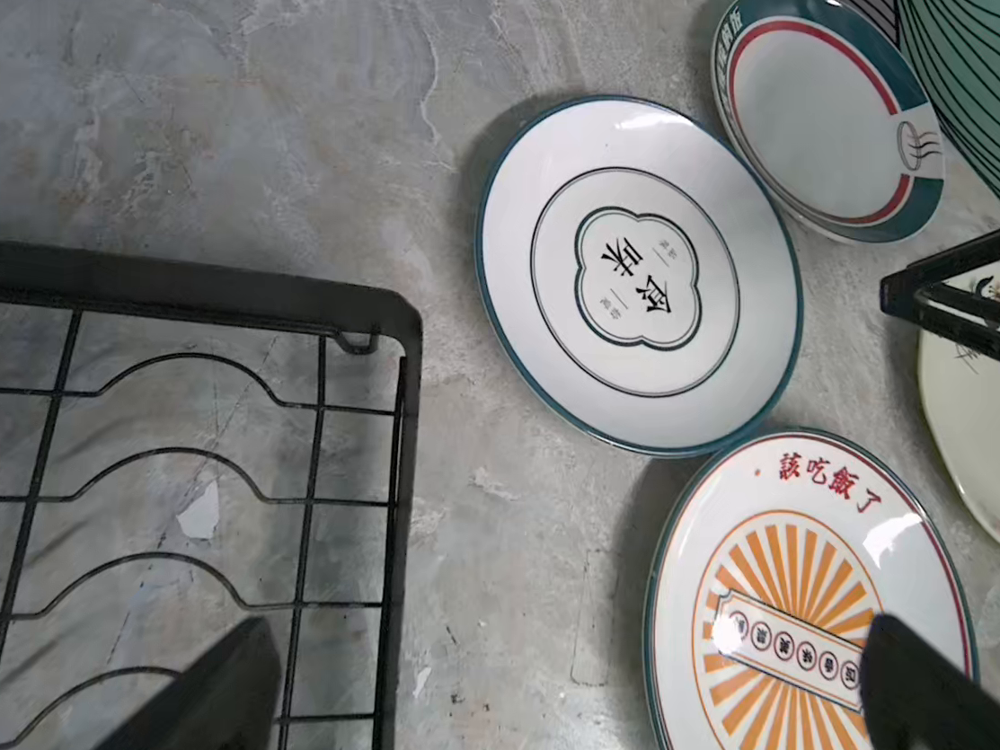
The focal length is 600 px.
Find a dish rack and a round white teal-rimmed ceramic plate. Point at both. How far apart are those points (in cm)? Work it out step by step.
Dish rack: pixel (57, 457), depth ~ 23.0 cm
Round white teal-rimmed ceramic plate: pixel (829, 117), depth ~ 44.9 cm
Difference in the image plane ~ 42.8 cm
Depth difference = 44.9 - 23.0 = 21.9 cm
Distance = sqrt(difference in the image plane**2 + depth difference**2) = sqrt(42.8**2 + 21.9**2) = 48.1 cm
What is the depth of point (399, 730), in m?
0.246
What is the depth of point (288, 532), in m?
0.250
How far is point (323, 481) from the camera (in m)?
0.260
